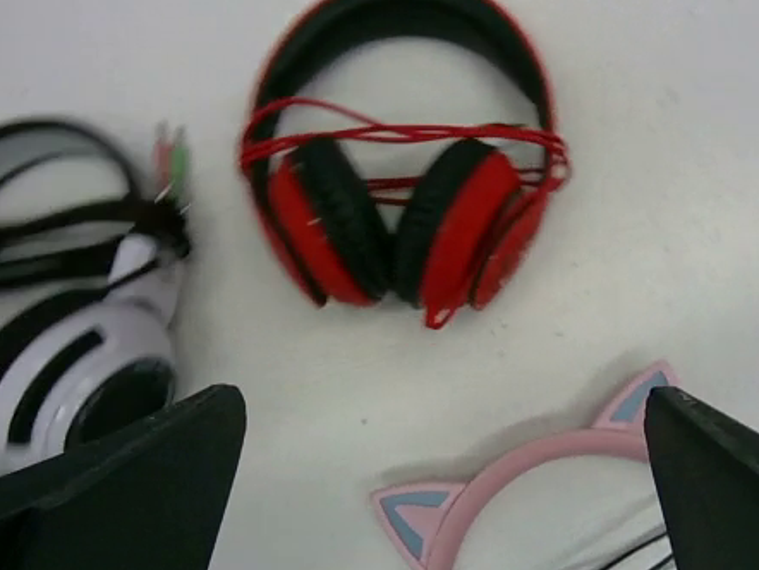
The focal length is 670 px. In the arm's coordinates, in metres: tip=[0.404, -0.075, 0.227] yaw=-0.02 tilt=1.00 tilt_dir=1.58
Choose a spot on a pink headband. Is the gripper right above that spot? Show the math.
Pink headband: pixel (426, 517)
Spot straight below the gripper: (476, 398)
Offset right in the picture ≈ -0.026 m
Offset up in the picture ≈ -0.062 m
Picture right, in the arm's axes = (cos(yaw), sin(yaw)) = (cos(-0.02), sin(-0.02)) = (1.000, -0.020)
Picture up, in the arm's axes = (-sin(yaw), cos(yaw)) = (0.020, 1.000)
Move = offset right * picture right + offset up * picture up = -0.026 * (1.000, -0.020) + (-0.062) * (0.020, 1.000) = (-0.027, -0.061) m
Goal = tip + move = (0.404, -0.075) + (-0.027, -0.061) = (0.377, -0.136) m
Distance to move = sqrt((-0.027)^2 + (-0.061)^2) = 0.067 m
Lined up (within 0.02 m)? 0.067 >= 0.02, so no
